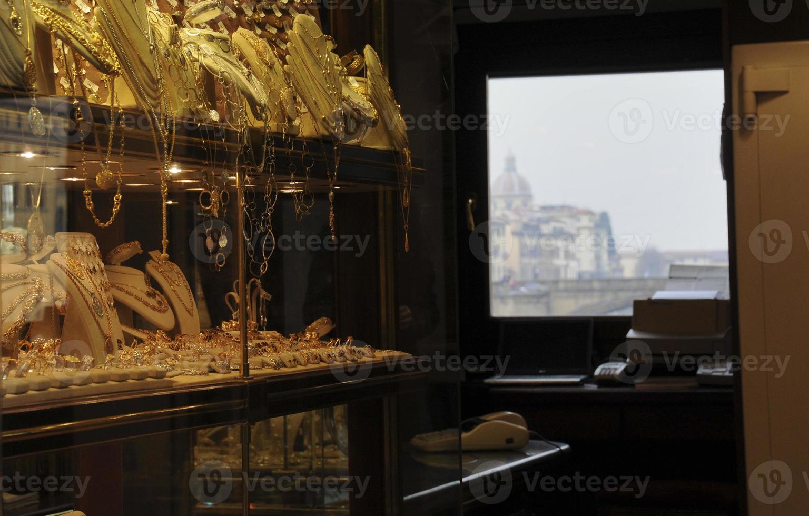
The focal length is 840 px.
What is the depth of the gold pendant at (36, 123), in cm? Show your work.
Endpoints: (33, 105), (40, 136)
Real size ~ 3.4 cm
Size in the image = sqrt((40 - 33)**2 + (136 - 105)**2) = 32 px
Distance = focal length * real size / size in the image = 840 * 3.4 / 32 = 89.2 cm
